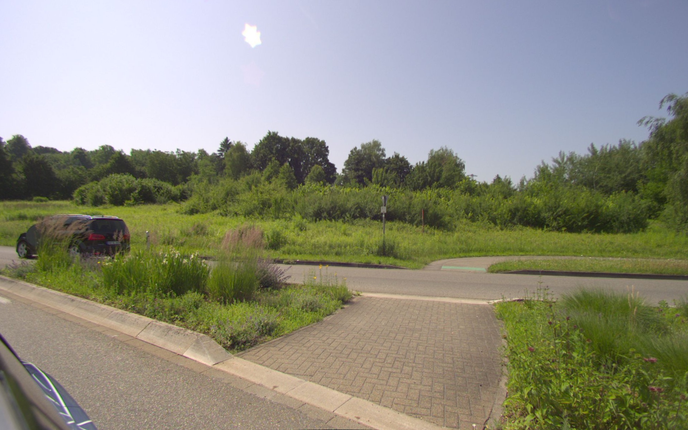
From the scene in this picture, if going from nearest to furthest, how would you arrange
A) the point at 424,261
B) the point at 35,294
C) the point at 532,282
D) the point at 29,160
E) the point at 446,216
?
1. the point at 35,294
2. the point at 532,282
3. the point at 424,261
4. the point at 446,216
5. the point at 29,160

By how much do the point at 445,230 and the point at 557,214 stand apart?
841 cm

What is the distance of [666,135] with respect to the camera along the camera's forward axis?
2472 cm

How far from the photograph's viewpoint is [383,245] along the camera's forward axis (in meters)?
14.5

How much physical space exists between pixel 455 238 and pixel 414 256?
556 centimetres

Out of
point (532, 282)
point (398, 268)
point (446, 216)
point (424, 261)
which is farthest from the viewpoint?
point (446, 216)

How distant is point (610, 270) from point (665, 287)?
235 centimetres

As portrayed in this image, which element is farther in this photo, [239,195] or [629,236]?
[239,195]

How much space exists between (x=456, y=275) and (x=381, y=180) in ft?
99.2

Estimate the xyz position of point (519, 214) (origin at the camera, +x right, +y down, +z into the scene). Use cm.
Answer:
(1316, 7, 2604)

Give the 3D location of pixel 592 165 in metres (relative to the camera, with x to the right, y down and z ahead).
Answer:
(45.17, -8.41, 63.61)

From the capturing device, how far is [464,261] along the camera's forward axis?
15611 millimetres

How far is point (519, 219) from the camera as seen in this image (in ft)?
86.2

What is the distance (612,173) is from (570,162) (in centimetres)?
668

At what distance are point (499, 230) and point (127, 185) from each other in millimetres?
44756

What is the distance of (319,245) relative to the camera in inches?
609

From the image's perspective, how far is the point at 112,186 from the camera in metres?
47.7

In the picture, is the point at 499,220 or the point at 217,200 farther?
the point at 217,200

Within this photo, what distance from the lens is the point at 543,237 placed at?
22642 millimetres

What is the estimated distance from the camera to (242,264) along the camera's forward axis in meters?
6.13

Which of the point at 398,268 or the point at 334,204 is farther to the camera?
the point at 334,204

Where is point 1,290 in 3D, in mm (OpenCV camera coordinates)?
(-6733, 1485, 7133)

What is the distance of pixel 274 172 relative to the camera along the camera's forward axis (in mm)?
78678
